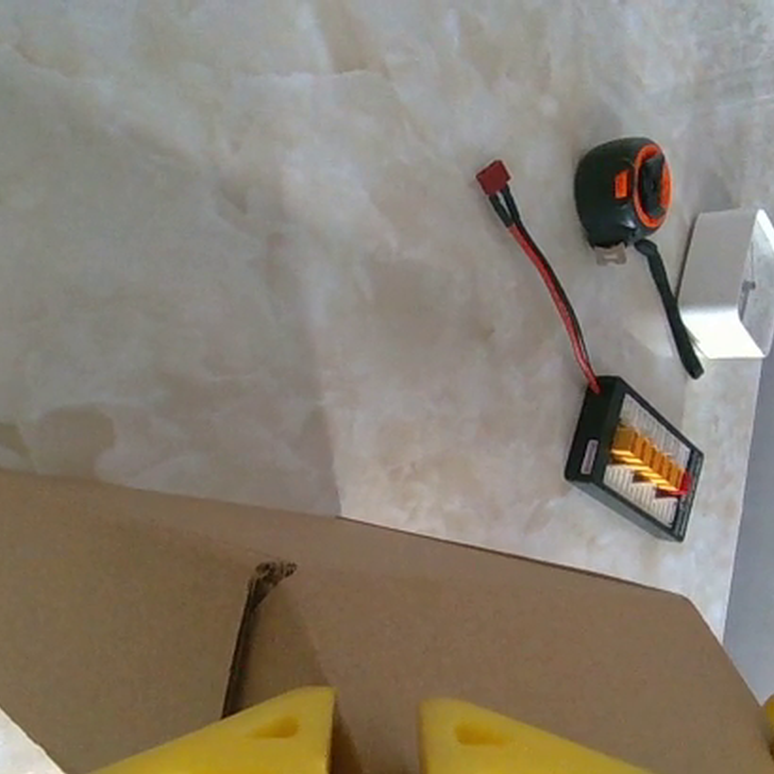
**Question:** On which side, left or right, of the fingers is the black connector board at pixel (x=635, y=459)?
**Answer:** Right

**Question:** Would a 0.7 metres advance of the TCP along its approach vector fall short of the black-and-orange tape measure at pixel (x=625, y=189)? (yes/no)
**Answer:** No

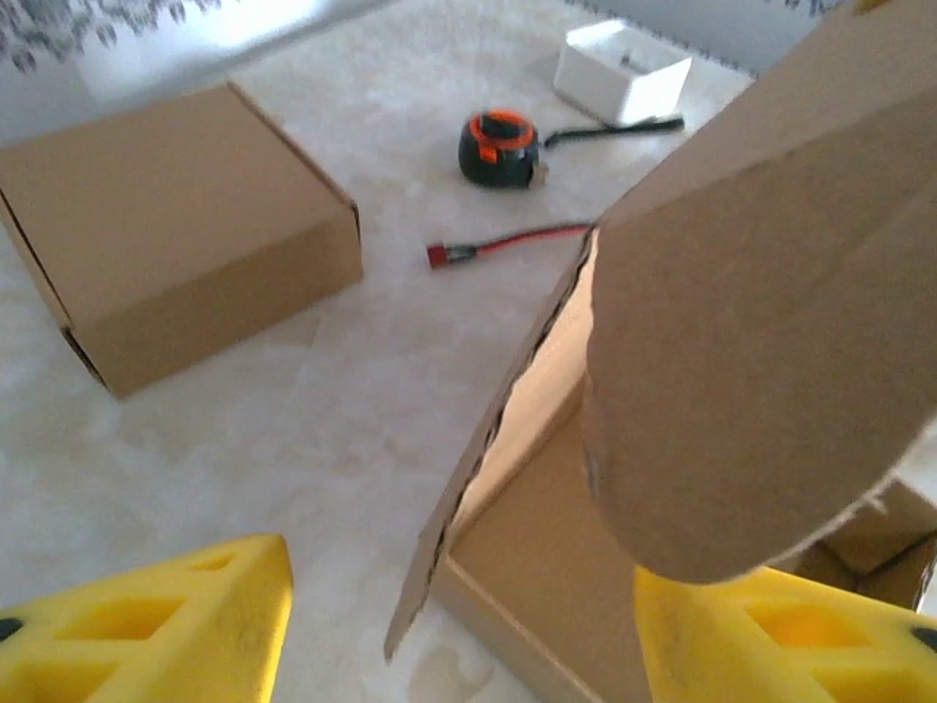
**Question:** On which side, left or right, of the fingers is the tape measure?
**Answer:** Right

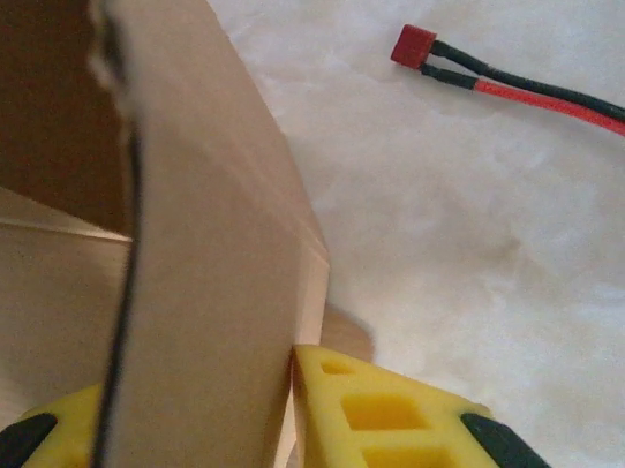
**Question:** On which side, left or right, of the fingers is the red plug at pixel (x=415, y=45)?
**Answer:** Right

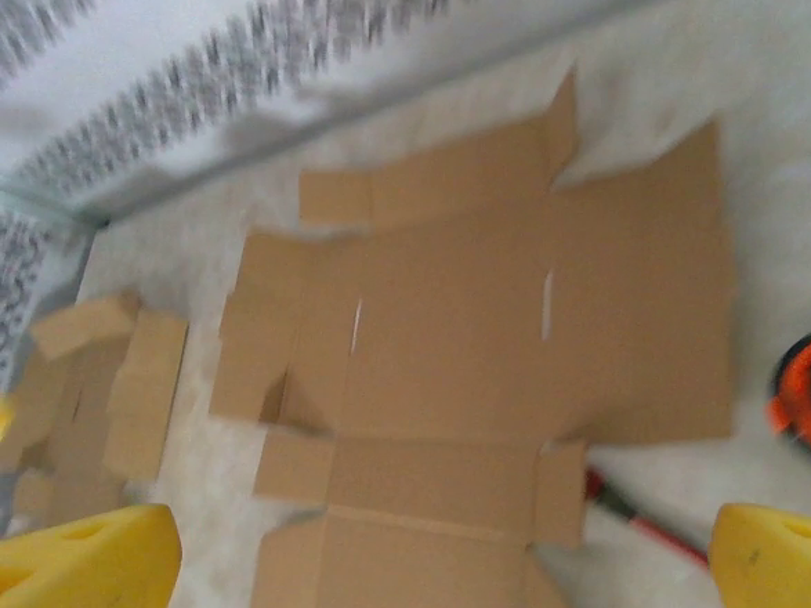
**Question:** On which side, left or right, of the fingers is the blank at pixel (x=470, y=348)?
**Answer:** Right

